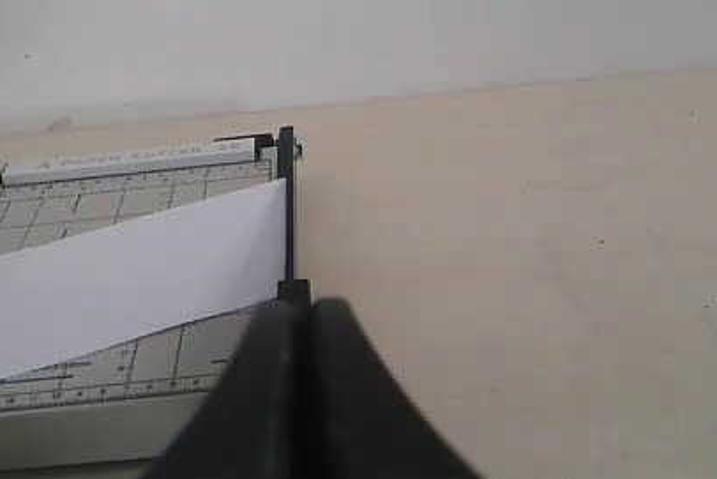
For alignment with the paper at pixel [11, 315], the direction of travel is left.
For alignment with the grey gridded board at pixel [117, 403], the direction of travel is left.
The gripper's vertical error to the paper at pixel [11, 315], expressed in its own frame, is 16.1 cm down.
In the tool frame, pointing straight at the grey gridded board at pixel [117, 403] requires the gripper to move down.
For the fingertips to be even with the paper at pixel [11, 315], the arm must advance 26.7 cm.
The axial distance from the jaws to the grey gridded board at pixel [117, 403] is 20.0 cm.
